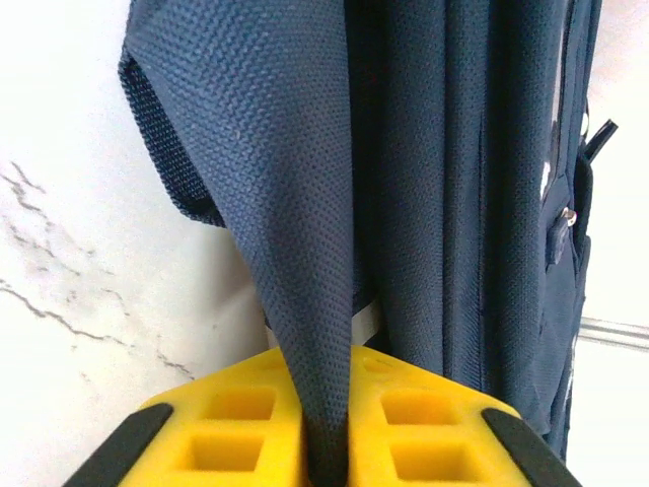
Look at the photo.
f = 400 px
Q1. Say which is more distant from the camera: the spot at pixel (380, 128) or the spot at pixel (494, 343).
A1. spot at pixel (494, 343)

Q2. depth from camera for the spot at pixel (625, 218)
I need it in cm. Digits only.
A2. 46.8

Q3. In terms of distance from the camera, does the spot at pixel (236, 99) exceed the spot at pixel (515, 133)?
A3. No.

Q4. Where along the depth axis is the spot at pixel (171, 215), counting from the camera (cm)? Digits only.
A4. 9.7

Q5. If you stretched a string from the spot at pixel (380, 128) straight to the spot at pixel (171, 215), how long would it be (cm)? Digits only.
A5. 5.4

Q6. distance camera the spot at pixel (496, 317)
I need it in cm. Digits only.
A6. 11.7

